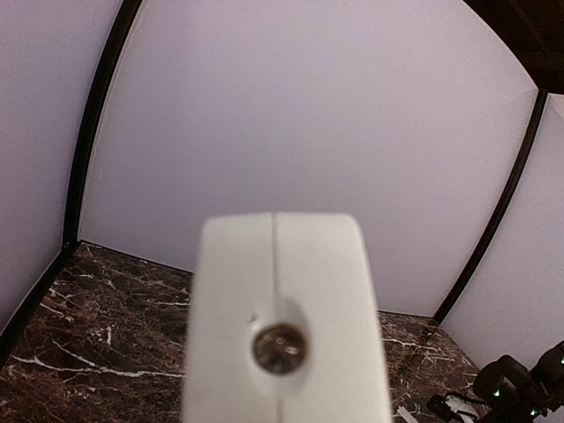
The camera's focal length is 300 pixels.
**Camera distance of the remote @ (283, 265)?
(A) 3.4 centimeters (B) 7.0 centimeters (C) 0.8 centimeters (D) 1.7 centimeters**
(B) 7.0 centimeters

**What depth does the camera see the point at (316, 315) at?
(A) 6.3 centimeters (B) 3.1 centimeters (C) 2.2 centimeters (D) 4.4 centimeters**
(A) 6.3 centimeters

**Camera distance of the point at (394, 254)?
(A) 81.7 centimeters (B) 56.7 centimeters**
(A) 81.7 centimeters

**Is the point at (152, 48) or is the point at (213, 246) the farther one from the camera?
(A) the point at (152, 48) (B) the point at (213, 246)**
(A) the point at (152, 48)

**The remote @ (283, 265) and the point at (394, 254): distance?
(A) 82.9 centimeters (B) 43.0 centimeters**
(A) 82.9 centimeters

